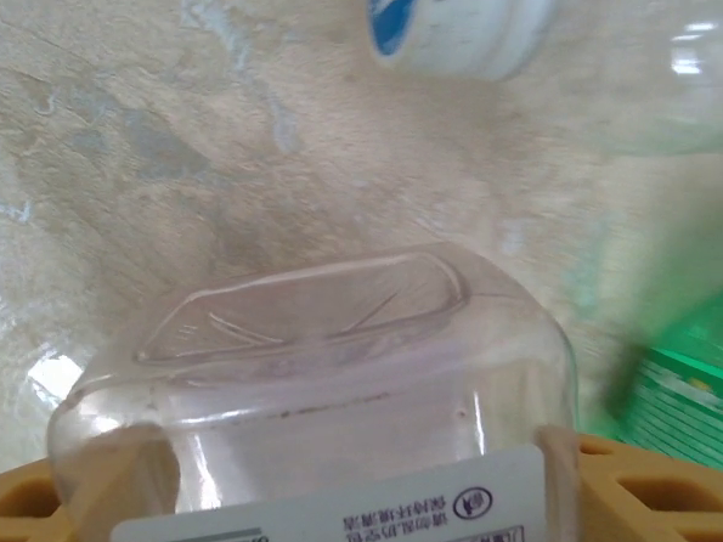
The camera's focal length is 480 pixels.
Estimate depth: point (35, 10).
0.092 metres
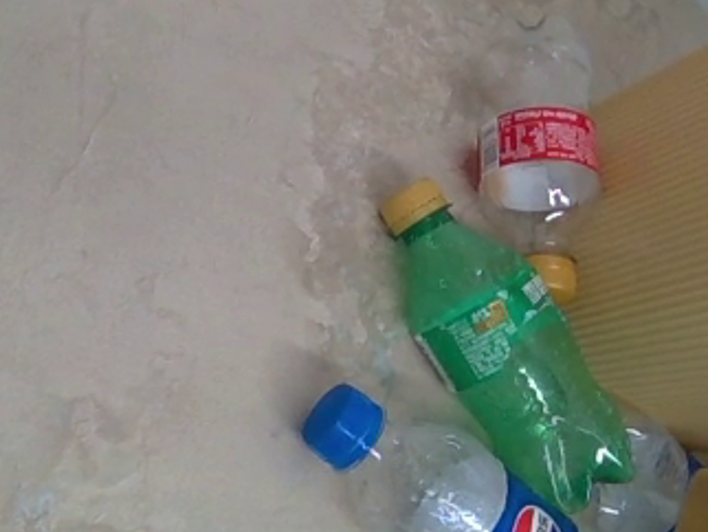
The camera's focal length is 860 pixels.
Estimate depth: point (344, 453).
0.339 metres
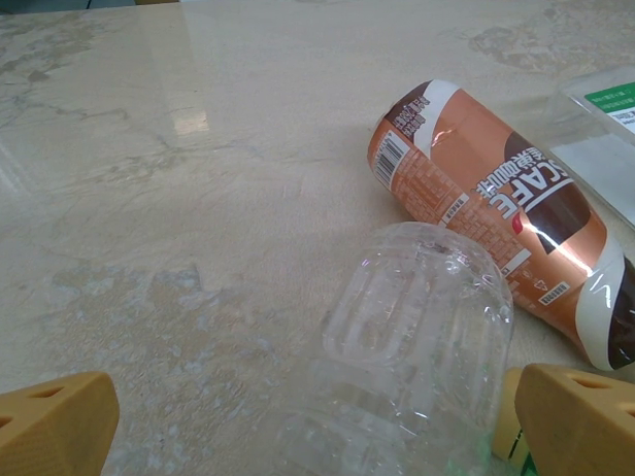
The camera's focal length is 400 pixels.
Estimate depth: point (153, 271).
0.197 metres
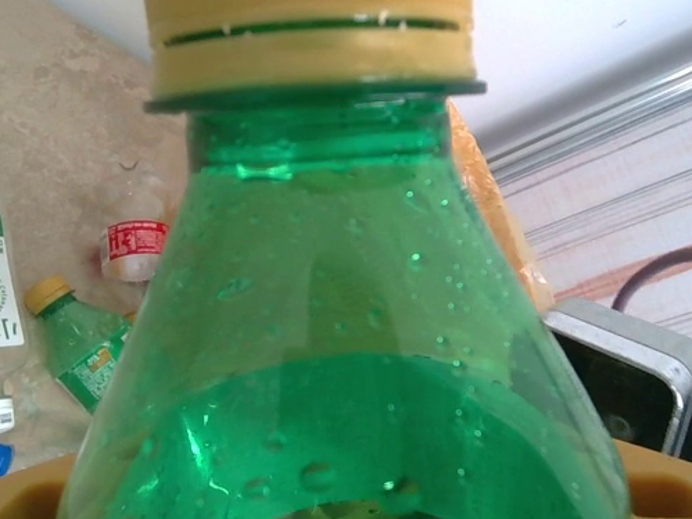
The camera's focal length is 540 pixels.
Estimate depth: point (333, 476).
0.048 metres
